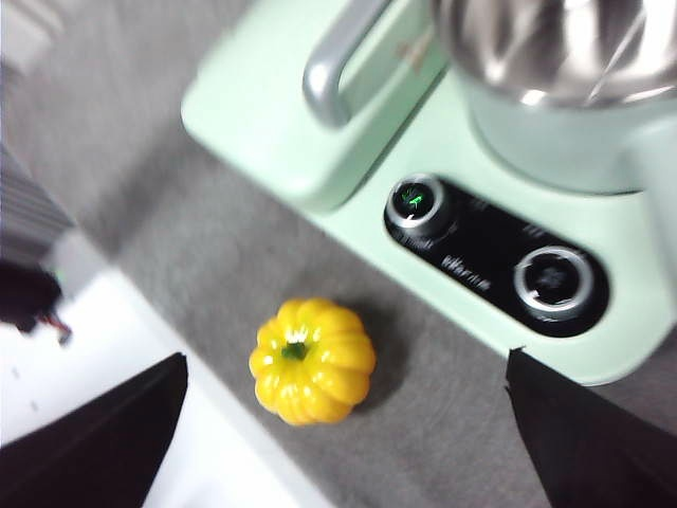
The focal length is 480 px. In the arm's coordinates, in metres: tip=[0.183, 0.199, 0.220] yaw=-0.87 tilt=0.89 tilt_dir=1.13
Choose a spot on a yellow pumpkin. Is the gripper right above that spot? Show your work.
Yellow pumpkin: pixel (313, 359)
Where the gripper would land: (495, 422)
Error right in the image ~ -0.094 m
Error up in the image ~ 0.035 m
Image right, in the arm's axes = (cos(yaw), sin(yaw)) = (cos(-0.87), sin(-0.87)) = (0.645, -0.764)
Image up, in the arm's axes = (-sin(yaw), cos(yaw)) = (0.764, 0.645)
Move = error right * image right + error up * image up = -0.094 * (0.645, -0.764) + 0.035 * (0.764, 0.645) = (-0.034, 0.094) m
New position = tip + move = (0.183, 0.199) + (-0.034, 0.094) = (0.149, 0.293) m
Distance to move = sqrt((-0.034)**2 + 0.094**2) = 0.100 m
Lined up (within 0.02 m)? 0.100 >= 0.02, so no
